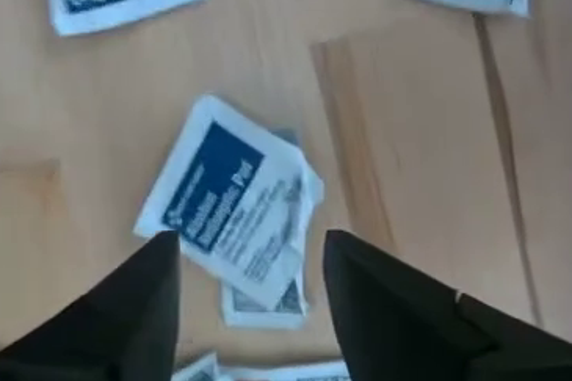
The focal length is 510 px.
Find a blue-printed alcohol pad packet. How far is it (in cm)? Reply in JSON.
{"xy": [237, 190], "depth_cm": 16.9}
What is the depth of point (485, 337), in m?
0.06
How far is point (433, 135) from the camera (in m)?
0.15
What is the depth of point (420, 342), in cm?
6.7
